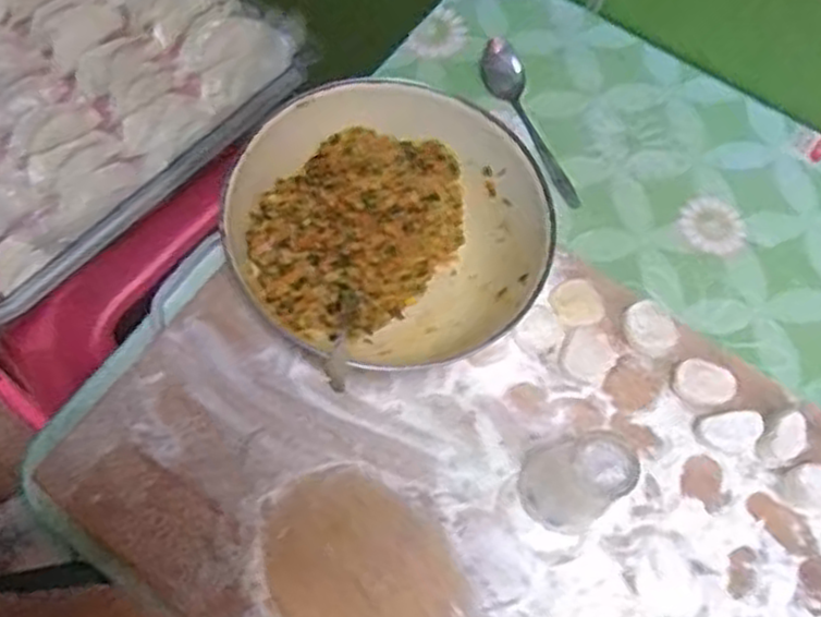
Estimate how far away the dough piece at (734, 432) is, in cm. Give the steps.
Edges: (696, 432), (764, 429)
Real size ≈ 4.4 cm
Size in the image = √((764 - 696)² + (432 - 429)²) = 68 px
Focal length ≈ 790 px
Distance = focal length · real size / size in the image = 790 · 4.4 / 68 = 51.1 cm
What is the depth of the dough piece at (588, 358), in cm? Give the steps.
Edges: (559, 355), (618, 355)
Real size ≈ 4.1 cm
Size in the image = 618 - 559 = 59 px
Distance = focal length · real size / size in the image = 790 · 4.1 / 59 = 54.9 cm
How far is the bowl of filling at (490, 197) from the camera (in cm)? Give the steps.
Edges: (221, 223), (556, 223)
Real size ≈ 22.8 cm
Size in the image = 556 - 221 = 335 px
Distance = focal length · real size / size in the image = 790 · 22.8 / 335 = 53.8 cm
